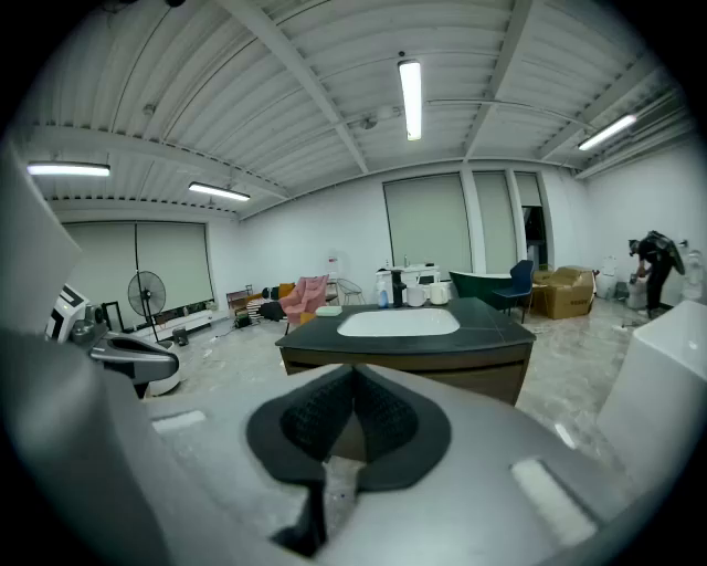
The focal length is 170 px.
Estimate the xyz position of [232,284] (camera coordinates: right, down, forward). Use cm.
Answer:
(-342.1, 1.3, 400.6)

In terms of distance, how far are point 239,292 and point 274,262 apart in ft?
4.698

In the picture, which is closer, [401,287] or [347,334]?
[347,334]

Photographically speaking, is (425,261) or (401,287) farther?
(425,261)

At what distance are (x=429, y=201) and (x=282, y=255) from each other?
11.615 feet

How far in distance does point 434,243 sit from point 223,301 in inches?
207.35

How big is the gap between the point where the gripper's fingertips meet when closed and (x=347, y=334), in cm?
48.4

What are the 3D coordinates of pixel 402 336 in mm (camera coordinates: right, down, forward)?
(147, 166, 503)

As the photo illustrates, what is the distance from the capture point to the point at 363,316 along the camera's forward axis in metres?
0.752

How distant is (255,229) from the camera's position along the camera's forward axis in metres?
4.068

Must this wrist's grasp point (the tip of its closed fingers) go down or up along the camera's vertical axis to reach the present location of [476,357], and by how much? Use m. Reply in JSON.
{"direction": "down", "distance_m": 0.135}

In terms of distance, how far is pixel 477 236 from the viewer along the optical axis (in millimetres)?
2678

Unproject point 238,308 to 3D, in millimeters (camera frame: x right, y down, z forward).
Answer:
(-2976, 626, 3674)

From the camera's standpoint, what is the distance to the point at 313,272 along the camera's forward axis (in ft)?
12.191

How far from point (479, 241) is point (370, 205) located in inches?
89.00

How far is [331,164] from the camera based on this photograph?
2.743 metres

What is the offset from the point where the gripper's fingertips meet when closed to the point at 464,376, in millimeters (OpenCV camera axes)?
(300, 197, 264)

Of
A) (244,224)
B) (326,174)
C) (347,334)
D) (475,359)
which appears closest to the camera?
(475,359)

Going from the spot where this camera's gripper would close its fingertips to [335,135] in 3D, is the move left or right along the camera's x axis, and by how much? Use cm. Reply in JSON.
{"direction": "left", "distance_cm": 29.6}

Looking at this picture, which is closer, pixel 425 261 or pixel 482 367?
pixel 482 367

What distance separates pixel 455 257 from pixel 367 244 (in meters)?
1.784

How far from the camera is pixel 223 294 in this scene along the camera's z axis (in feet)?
12.312

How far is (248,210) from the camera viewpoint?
12.892 ft

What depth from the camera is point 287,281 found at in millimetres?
3944

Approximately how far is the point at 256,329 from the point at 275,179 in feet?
9.942

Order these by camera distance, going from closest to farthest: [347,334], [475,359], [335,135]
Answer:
[475,359]
[347,334]
[335,135]

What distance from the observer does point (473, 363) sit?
35.7 centimetres
